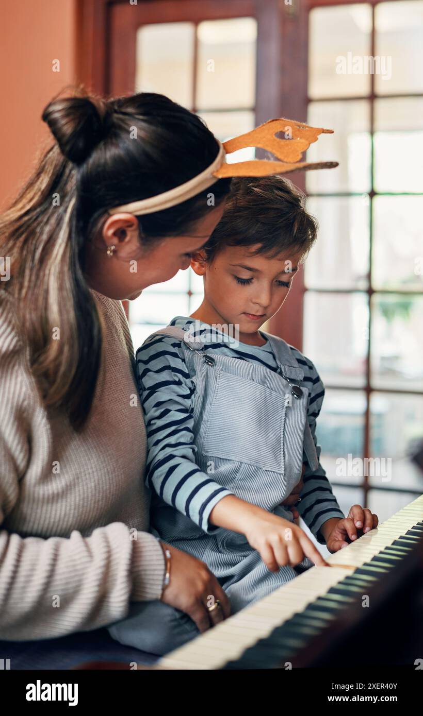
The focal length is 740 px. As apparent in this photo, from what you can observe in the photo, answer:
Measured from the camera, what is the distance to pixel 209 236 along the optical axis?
113cm

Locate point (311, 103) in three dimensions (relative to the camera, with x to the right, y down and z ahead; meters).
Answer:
(0.39, -0.98, 2.86)

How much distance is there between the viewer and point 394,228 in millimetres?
2836

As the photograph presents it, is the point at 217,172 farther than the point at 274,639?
Yes

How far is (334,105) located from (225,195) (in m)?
1.91

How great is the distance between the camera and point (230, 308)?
1.33 m

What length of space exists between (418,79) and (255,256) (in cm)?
186

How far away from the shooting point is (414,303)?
9.29 ft

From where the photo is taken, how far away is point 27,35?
296 centimetres

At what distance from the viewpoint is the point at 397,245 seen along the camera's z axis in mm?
2836

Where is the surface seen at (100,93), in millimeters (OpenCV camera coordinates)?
(-445, -1060, 2977)

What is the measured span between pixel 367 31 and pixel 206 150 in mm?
2050

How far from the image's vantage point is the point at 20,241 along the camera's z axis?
0.96m

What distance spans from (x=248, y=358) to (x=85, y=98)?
553 millimetres

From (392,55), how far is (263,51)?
48 centimetres

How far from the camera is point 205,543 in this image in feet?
3.99

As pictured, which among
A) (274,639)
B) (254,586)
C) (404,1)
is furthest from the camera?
(404,1)

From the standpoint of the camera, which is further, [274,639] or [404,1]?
[404,1]

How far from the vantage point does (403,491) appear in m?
2.84

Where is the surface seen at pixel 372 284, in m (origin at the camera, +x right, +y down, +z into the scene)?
(0.62, -0.28, 2.87)

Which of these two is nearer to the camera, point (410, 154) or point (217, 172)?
point (217, 172)

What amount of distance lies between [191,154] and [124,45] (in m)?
2.25

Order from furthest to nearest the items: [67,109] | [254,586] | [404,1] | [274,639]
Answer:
[404,1] > [254,586] > [67,109] > [274,639]
